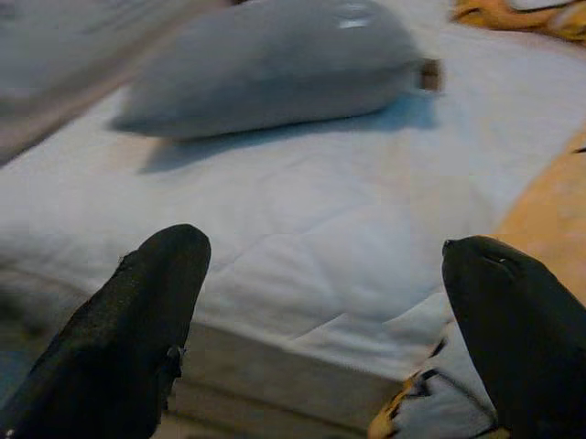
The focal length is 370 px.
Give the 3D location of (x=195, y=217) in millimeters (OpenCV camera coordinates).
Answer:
(-124, -6, 460)

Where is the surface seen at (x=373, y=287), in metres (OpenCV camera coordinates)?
(0.074, 0.063, 0.358)

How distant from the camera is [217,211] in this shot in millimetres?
455

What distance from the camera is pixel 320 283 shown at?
37.6 centimetres

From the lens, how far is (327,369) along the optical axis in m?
0.409

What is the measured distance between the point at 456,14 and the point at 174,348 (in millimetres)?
829

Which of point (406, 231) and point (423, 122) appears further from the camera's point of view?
point (423, 122)

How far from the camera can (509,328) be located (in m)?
0.074

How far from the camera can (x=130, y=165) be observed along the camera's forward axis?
583mm

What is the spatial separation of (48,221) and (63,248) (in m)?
0.056

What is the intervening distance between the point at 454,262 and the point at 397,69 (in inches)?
15.12

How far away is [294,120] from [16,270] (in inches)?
18.83

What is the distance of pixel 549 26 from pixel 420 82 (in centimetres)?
23.5

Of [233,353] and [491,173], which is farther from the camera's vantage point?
[233,353]

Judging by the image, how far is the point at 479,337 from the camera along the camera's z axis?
84 mm

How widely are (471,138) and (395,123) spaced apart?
0.098 meters

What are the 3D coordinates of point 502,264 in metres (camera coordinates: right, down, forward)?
(0.044, 0.009, 0.079)

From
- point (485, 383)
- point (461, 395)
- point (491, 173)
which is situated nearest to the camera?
point (485, 383)

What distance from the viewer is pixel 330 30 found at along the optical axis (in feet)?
1.433

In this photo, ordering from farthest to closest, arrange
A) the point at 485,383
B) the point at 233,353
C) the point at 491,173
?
the point at 233,353 > the point at 491,173 > the point at 485,383

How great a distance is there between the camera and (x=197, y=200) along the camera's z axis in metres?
0.478

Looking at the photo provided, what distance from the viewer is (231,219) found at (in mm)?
442

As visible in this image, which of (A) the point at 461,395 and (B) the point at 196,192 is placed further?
(B) the point at 196,192
